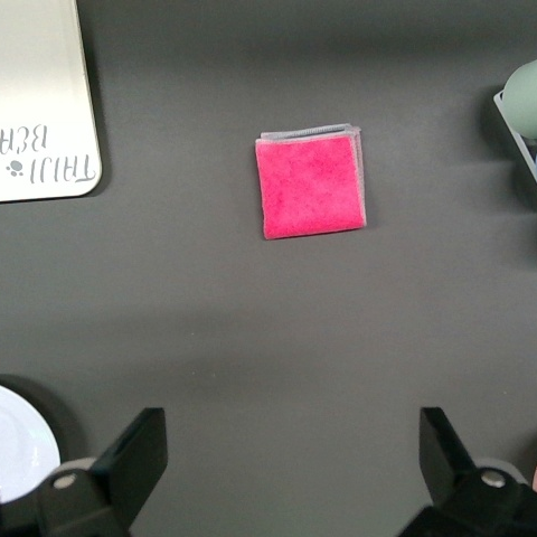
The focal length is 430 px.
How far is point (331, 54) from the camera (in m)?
0.497
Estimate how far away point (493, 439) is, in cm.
57.6
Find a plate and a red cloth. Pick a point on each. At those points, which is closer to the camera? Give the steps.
Plate: pixel (5, 450), depth ≈ 57.5 cm
Red cloth: pixel (311, 176), depth ≈ 50.4 cm
Compare the depths: 50.4 < 57.5
Answer: red cloth
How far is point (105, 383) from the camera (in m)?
0.568
